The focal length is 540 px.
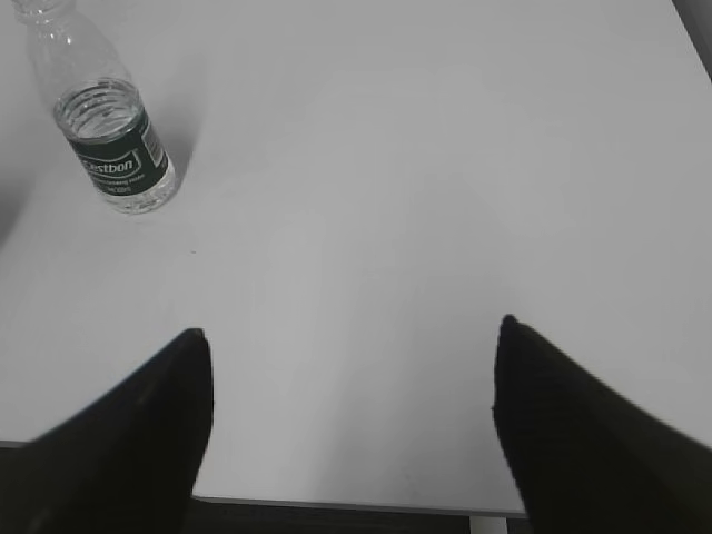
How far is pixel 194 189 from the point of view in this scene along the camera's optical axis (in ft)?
1.446

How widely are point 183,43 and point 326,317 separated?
34.7 centimetres

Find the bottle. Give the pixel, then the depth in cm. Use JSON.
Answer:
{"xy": [112, 138], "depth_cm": 36.0}

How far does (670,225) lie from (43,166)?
0.498 metres

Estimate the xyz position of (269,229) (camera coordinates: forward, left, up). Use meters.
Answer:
(0.416, 0.068, 0.013)

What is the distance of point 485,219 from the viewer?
0.414 meters

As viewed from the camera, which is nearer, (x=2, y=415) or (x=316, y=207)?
(x=2, y=415)

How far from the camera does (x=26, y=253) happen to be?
16.16 inches

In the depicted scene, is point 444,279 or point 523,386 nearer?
point 523,386

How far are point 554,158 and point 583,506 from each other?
1.320 ft

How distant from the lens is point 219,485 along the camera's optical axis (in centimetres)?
31.3

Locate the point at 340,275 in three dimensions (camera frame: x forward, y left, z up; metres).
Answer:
(0.390, 0.013, -0.021)

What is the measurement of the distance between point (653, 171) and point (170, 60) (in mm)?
446

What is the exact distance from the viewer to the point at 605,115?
0.472 metres

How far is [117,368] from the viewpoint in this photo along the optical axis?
1.167 ft

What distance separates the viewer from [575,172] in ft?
1.431

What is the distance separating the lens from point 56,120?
352 mm
